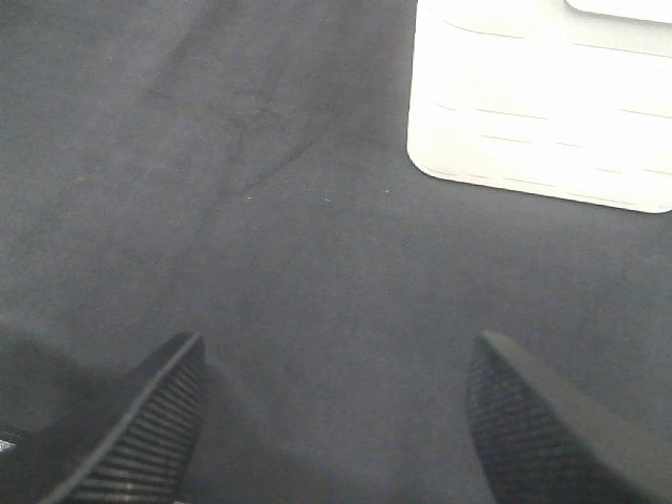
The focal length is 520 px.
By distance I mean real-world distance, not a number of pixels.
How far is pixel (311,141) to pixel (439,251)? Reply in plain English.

Looks like 0.146 m.

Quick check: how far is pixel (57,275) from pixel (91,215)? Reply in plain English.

~0.052 m

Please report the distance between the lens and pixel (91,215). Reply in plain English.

It's roughly 0.398 m from the lens.

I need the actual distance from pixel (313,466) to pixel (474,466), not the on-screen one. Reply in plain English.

Just about 0.092 m.

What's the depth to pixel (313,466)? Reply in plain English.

It's 0.303 m away.

